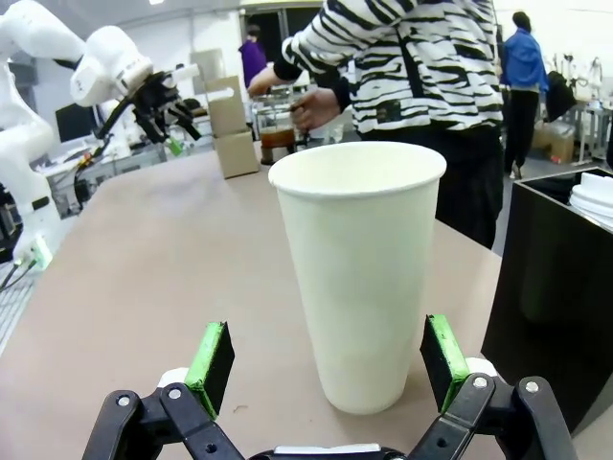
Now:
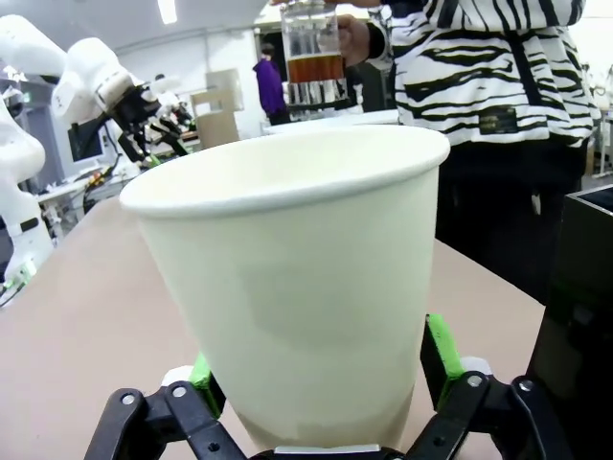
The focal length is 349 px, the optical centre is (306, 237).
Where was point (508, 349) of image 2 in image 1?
[486, 293]
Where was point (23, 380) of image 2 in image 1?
[81, 339]
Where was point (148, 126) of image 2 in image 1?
[167, 110]
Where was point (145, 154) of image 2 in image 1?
[165, 136]
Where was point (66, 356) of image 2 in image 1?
[122, 313]
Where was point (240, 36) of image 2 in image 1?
[226, 17]
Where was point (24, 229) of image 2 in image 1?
[35, 208]
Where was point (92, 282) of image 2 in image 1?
[126, 252]
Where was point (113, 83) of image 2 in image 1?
[136, 71]
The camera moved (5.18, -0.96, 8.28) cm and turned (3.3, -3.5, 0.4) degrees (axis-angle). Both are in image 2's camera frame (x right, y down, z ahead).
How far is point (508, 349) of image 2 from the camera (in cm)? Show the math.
In image 1: (486, 293)
Lens distortion: too large to triangulate
Depth ≈ 21.3 cm
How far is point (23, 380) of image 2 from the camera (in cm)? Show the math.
In image 1: (81, 339)
Lens distortion: too large to triangulate
Depth ≈ 23.7 cm
